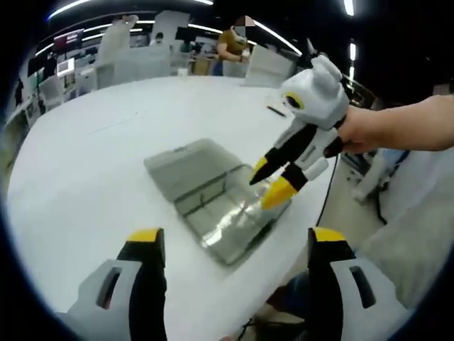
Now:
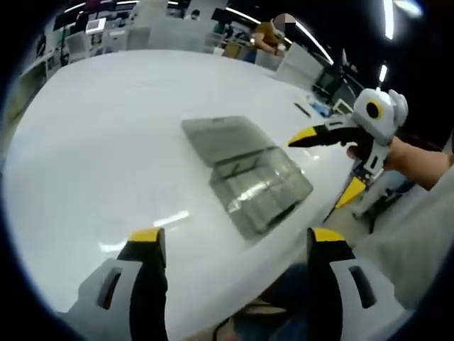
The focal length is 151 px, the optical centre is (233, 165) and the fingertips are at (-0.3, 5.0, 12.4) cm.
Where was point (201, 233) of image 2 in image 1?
[177, 271]
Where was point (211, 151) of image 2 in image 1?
[175, 186]
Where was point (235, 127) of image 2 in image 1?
[199, 152]
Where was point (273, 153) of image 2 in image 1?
[241, 171]
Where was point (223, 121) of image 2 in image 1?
[186, 149]
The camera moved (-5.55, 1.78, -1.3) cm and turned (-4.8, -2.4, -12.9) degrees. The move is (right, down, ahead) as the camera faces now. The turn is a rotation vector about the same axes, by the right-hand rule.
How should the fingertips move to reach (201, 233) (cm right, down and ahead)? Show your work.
Same point in image 1: (177, 271)
Lens distortion: too large to triangulate
Depth ≈ 18.8 cm
Right of the camera ≈ -4.5 cm
Down from the camera ≈ 9.3 cm
From the fingertips = (right, down, depth) − fingertips = (-4.5, 9.3, 18.8) − (-0.3, 5.0, 12.4) = (-4.2, 4.3, 6.4) cm
Would the fingertips close on that exact spot? no
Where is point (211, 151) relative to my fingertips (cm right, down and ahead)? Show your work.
Same point in image 1: (175, 186)
Lens distortion: too large to triangulate
Depth ≈ 25.2 cm
Right of the camera = (x − centre x) × depth ÷ focal length = (211 − 233) × 25.2 ÷ 151 = -3.7 cm
Down from the camera = (y − centre y) × depth ÷ focal length = (151 − 165) × 25.2 ÷ 151 = -2.3 cm
From the fingertips = (right, down, depth) − fingertips = (-3.7, -2.3, 25.2) − (-0.3, 5.0, 12.4) = (-3.4, -7.3, 12.8) cm
Would the fingertips close on that exact spot? no
